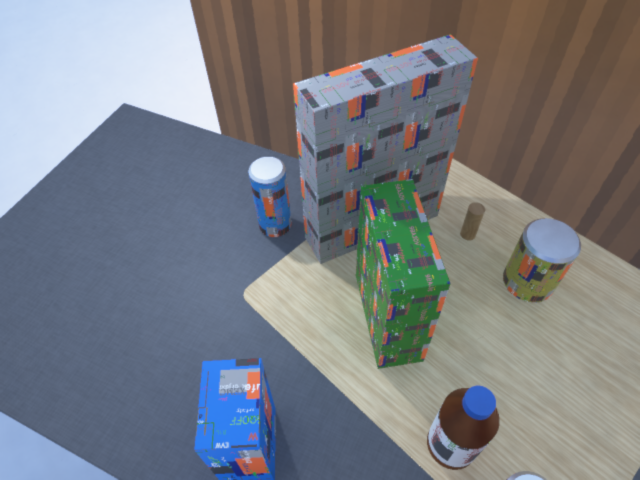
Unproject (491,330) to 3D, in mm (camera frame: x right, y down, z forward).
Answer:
(240, 127, 715)

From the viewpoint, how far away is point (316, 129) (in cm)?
57.1

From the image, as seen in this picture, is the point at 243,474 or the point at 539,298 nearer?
the point at 243,474

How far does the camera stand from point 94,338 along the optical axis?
0.722 meters

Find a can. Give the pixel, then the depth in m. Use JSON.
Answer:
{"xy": [270, 196], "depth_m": 0.738}

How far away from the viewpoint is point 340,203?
2.276 feet

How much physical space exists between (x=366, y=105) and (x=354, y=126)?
0.095ft

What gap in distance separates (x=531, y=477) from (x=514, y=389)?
19.6 centimetres

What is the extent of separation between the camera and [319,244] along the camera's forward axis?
74.7cm

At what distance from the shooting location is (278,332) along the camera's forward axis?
2.367ft

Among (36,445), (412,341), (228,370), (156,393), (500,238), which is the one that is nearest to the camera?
(228,370)

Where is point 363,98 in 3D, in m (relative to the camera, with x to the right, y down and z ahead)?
(0.048, -0.157, 0.568)

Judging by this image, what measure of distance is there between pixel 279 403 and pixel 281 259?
226 millimetres

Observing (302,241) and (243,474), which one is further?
(302,241)

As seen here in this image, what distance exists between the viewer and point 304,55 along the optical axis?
3.633ft

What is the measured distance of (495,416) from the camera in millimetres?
525

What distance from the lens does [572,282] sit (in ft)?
2.487

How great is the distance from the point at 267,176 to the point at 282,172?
0.023 m

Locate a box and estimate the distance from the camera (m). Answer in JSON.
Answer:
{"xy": [398, 273], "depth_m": 0.536}
